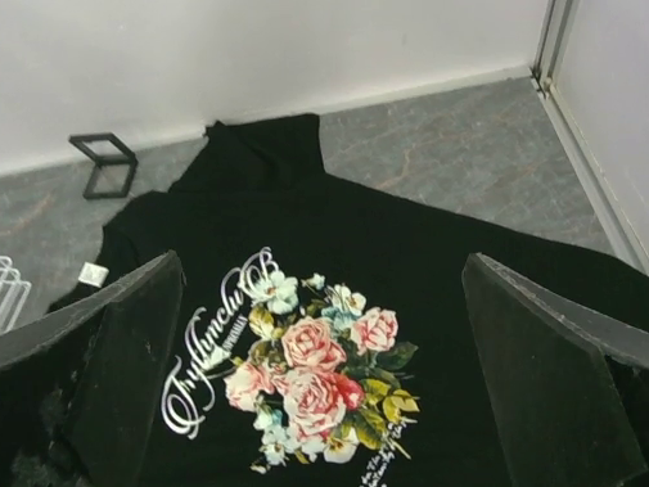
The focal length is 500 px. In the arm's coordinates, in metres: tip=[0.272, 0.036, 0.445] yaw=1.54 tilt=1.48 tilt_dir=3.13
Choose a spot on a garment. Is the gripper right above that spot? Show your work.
Garment: pixel (325, 382)
Spot straight below the gripper: (400, 460)
Error right in the image ≈ -0.076 m
Error up in the image ≈ 0.081 m
Image right, in the arm's axes = (cos(yaw), sin(yaw)) = (cos(1.54), sin(1.54)) = (0.031, 1.000)
Image up, in the arm's axes = (-sin(yaw), cos(yaw)) = (-1.000, 0.031)
Move = error right × image right + error up × image up = -0.076 × (0.031, 1.000) + 0.081 × (-1.000, 0.031) = (-0.083, -0.073) m
New position = tip + move = (0.272, 0.036) + (-0.083, -0.073) = (0.189, -0.037) m
Length of the move = √((-0.083)² + (-0.073)²) = 0.111 m
Lined up (within 0.02 m)? 0.111 ≥ 0.02, so no
